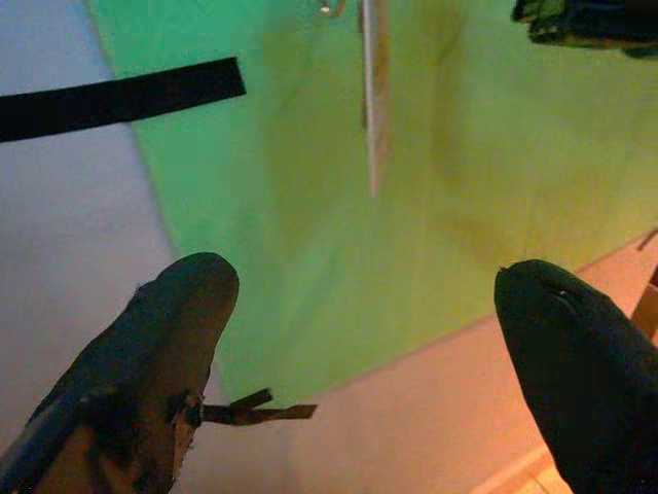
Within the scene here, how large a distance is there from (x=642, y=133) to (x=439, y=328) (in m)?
0.26

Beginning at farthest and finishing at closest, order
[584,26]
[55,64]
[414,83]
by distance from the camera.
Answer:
[414,83]
[55,64]
[584,26]

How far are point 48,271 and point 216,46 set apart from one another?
13.7cm

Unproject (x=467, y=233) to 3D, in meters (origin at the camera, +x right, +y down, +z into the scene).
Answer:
(0.110, -0.011, 0.342)

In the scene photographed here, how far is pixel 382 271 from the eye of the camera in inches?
12.57

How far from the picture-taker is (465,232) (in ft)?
1.12

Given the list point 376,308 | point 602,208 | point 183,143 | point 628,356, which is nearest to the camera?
point 628,356

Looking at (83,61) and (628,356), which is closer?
(628,356)

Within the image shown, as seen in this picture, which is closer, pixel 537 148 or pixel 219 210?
pixel 219 210

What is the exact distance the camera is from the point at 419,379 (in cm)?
43.5

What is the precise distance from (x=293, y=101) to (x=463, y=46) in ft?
0.36

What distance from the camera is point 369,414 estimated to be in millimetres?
425

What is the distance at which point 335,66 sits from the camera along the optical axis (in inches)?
8.57

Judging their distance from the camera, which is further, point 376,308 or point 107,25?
point 376,308

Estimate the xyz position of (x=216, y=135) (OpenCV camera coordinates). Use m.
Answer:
(-0.058, -0.056, 0.210)

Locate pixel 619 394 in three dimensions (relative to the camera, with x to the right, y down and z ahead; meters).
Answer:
(0.041, 0.021, 0.060)

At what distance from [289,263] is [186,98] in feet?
0.39

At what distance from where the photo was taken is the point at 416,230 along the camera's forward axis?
0.31 meters

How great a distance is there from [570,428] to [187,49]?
19.5cm

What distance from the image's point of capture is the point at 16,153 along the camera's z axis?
6.98 inches

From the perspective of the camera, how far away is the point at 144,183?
207mm

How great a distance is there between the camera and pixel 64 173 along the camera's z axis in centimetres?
18.9

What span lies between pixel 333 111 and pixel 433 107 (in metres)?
0.07
